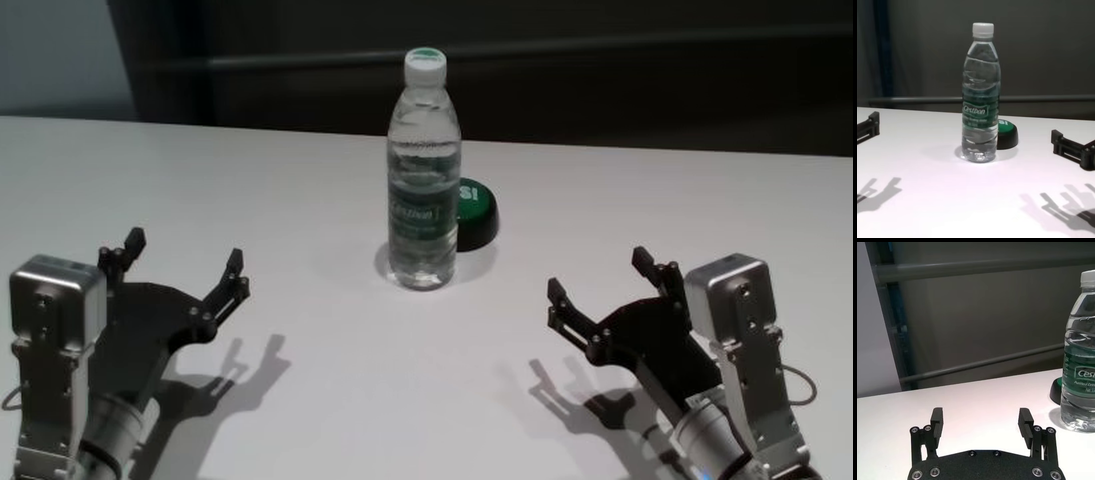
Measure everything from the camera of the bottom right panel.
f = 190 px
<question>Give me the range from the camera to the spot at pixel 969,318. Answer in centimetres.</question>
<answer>87.6 cm</answer>
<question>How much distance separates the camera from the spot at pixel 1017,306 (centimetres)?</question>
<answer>91.9 cm</answer>
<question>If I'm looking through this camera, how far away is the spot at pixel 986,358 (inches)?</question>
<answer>37.4 in</answer>
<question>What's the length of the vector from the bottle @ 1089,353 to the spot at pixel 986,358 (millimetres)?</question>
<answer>700 mm</answer>
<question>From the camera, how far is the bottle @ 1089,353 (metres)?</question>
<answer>0.259 m</answer>
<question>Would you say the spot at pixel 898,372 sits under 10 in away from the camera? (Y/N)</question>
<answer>N</answer>
